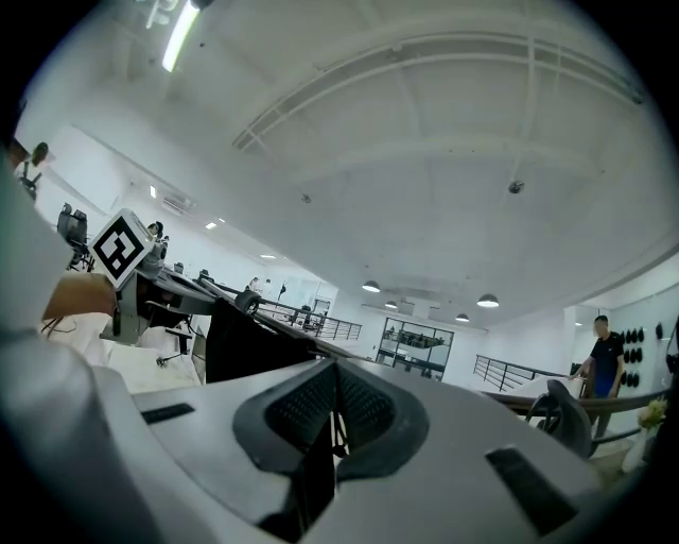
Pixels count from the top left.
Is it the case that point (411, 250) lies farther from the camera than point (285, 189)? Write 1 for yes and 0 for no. 1
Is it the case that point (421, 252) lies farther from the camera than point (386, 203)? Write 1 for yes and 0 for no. 1
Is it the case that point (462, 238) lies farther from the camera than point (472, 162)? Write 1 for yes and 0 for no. 1
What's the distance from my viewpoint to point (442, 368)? 17.4 ft
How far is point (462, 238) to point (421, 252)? 3.4 ft
